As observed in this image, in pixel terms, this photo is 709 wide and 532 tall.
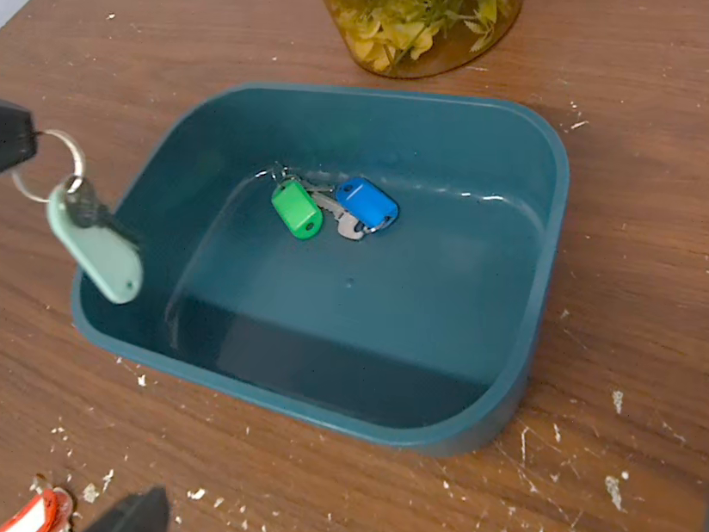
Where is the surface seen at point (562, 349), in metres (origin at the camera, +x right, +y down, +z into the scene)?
(0.105, 0.038, 0.287)

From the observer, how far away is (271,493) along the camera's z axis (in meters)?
0.307

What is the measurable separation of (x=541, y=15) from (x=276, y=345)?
0.958ft

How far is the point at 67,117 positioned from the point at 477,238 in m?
0.428

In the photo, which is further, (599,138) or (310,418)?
(599,138)

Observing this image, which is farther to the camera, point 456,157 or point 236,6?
point 236,6

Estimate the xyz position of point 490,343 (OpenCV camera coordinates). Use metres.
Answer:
(0.072, 0.036, 0.300)

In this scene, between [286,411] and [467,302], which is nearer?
[286,411]

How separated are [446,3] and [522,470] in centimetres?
27.2

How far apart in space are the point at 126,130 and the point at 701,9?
1.525 feet

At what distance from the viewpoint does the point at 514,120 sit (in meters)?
0.290

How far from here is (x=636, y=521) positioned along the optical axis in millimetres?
243

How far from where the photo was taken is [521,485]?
0.265m

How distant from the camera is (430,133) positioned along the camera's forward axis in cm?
32.9

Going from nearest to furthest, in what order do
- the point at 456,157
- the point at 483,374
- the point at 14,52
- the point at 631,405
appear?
the point at 631,405 < the point at 483,374 < the point at 456,157 < the point at 14,52

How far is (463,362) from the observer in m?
0.301

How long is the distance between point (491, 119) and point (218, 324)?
200 millimetres

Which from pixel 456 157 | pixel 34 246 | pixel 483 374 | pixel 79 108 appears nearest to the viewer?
pixel 483 374

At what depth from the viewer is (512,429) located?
27.8 centimetres

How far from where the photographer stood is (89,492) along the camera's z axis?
0.345 m

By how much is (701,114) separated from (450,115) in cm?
15.3

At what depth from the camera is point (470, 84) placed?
39.9 centimetres

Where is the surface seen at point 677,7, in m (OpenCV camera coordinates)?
(0.226, -0.168, 0.369)
